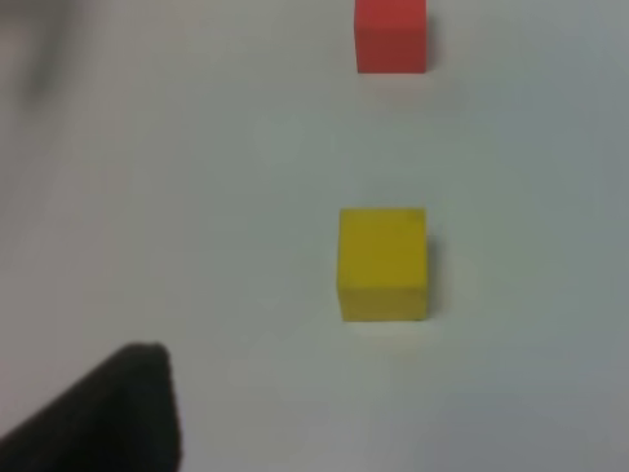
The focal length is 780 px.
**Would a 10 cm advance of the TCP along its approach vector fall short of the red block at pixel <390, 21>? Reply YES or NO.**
YES

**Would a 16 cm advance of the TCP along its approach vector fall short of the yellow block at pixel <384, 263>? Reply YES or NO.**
YES

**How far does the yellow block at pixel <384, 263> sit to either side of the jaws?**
That's 0.4 in left.

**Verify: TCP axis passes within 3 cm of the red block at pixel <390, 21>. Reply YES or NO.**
YES

